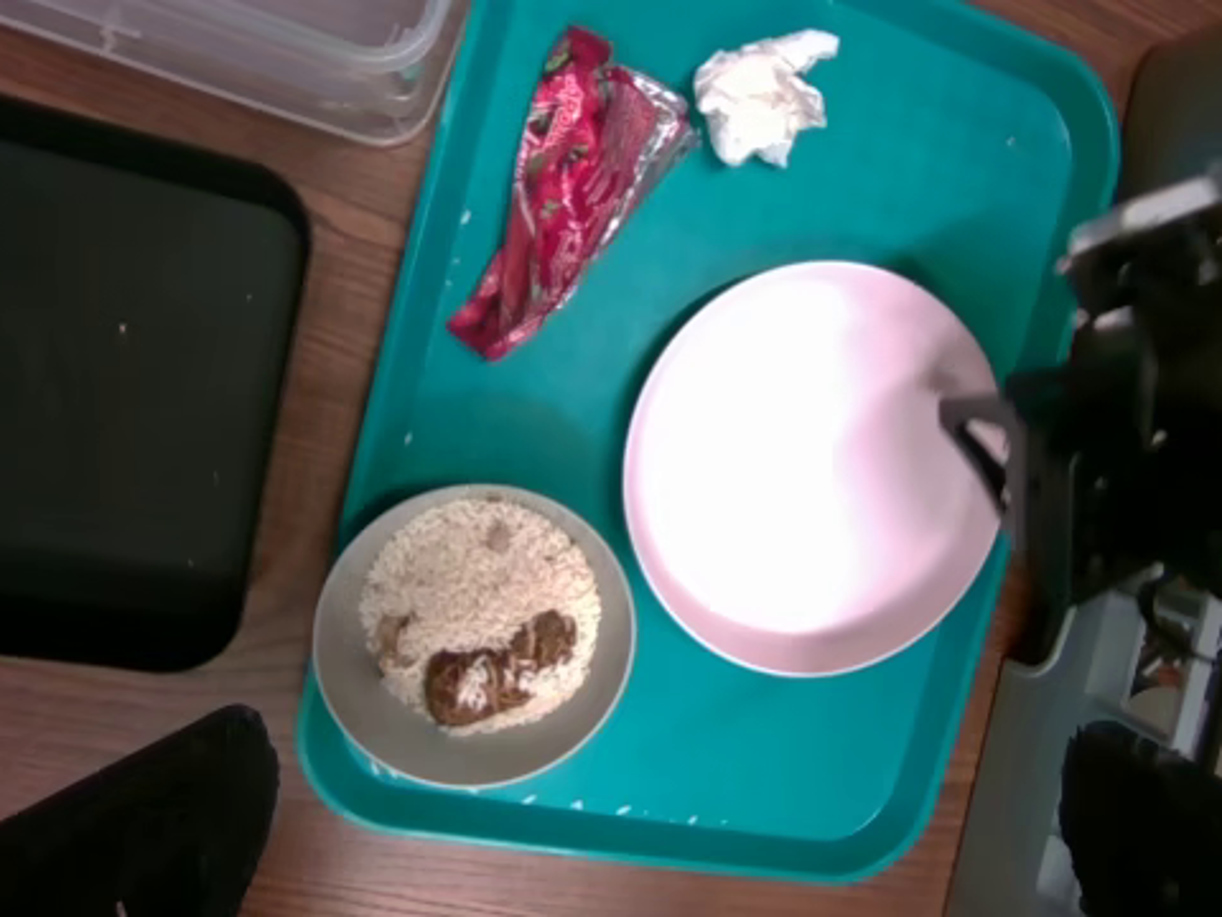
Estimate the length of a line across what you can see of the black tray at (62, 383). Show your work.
True size: about 20.3 cm
Edges: (25, 657), (86, 120)
Size in pixels = sqrt((86 - 25)^2 + (657 - 120)^2) = 540 px
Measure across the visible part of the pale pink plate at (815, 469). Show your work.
True size: about 19.0 cm
Edges: (802, 264), (818, 676)
Size in pixels = sqrt((818 - 802)^2 + (676 - 264)^2) = 412 px
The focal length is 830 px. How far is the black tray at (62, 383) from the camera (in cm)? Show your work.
Distance from the camera = focal length * true size / size in pixels = 830 * 20.3 / 540 = 31.2 cm
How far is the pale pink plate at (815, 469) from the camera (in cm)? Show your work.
Distance from the camera = focal length * true size / size in pixels = 830 * 19.0 / 412 = 38.3 cm
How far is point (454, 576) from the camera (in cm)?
33.9
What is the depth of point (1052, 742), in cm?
39.2
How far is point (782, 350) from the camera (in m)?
0.371
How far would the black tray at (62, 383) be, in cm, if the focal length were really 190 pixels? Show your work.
Distance from the camera = focal length * true size / size in pixels = 190 * 20.3 / 540 = 7.1 cm
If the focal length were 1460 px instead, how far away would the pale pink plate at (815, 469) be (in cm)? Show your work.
Distance from the camera = focal length * true size / size in pixels = 1460 * 19.0 / 412 = 67.3 cm
